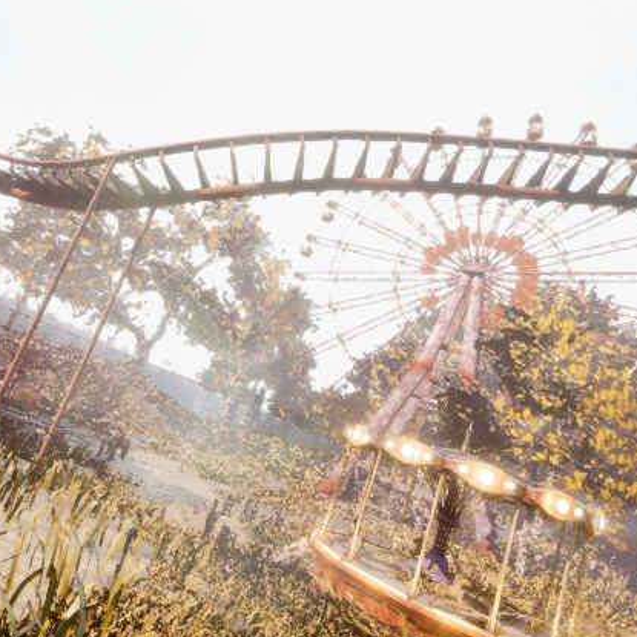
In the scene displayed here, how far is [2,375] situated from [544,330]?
34687 millimetres

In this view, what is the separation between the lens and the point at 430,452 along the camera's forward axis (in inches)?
553

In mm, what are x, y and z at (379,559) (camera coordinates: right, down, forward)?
(1981, 8307, 17787)

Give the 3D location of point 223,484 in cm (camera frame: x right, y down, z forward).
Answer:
(-596, 1004, 2979)

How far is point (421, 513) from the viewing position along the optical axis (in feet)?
173

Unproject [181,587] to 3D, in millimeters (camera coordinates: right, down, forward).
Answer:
(-2441, 4696, 8550)

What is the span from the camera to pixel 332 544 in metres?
17.3

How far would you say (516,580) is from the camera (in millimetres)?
34029

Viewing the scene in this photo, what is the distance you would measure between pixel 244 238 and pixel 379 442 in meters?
54.4

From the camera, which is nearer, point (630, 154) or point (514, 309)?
point (630, 154)

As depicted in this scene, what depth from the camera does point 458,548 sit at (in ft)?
138

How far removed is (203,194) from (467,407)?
28.0m

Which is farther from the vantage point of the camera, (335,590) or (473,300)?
(473,300)

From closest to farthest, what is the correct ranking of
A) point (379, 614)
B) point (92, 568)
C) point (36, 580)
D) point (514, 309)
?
point (36, 580), point (92, 568), point (379, 614), point (514, 309)

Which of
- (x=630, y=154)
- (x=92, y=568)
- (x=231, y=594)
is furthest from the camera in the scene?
(x=630, y=154)

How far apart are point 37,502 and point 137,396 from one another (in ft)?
148

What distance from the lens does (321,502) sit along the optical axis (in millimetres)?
41057

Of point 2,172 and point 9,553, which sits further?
point 2,172

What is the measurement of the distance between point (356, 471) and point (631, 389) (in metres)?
28.9

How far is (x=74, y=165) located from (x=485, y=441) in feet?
97.8

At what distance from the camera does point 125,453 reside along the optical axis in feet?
80.9

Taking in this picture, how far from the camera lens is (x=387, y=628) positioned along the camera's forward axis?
13.1m

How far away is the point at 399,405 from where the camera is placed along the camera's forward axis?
51221mm
